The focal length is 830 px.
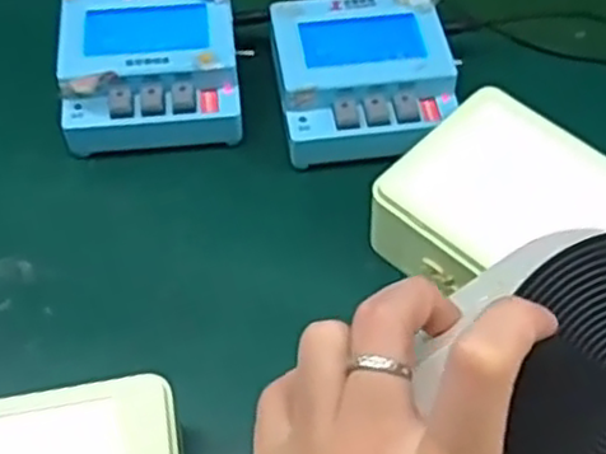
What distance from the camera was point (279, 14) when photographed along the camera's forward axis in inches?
20.14

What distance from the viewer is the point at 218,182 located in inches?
19.47

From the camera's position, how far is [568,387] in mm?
257

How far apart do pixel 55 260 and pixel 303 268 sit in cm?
13.7

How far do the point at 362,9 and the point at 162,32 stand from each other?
0.121 metres

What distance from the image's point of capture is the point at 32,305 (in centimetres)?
45.2

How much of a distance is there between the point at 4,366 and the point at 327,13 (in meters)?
0.273

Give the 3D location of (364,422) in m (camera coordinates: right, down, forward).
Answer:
(0.017, 0.054, 0.229)

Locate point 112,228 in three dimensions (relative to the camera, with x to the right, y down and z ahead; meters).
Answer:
(-0.108, 0.001, 0.479)

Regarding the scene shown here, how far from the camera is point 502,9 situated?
59.3cm

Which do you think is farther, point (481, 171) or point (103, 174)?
point (103, 174)

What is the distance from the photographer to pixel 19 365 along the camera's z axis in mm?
431

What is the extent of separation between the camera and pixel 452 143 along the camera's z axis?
0.442 meters

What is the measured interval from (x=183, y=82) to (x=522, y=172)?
19.9cm

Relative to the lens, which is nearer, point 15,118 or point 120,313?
point 120,313

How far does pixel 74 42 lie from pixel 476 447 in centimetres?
37.4

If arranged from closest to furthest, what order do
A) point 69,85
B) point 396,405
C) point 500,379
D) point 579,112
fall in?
1. point 500,379
2. point 396,405
3. point 69,85
4. point 579,112

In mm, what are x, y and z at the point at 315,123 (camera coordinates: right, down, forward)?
(7, -59, 479)

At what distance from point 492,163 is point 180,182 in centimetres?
18.2

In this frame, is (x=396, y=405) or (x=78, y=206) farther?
(x=78, y=206)

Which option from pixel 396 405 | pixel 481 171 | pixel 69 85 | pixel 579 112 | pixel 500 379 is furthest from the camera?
pixel 579 112

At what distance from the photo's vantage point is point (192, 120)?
48.9cm

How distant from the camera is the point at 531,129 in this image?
44.6 cm
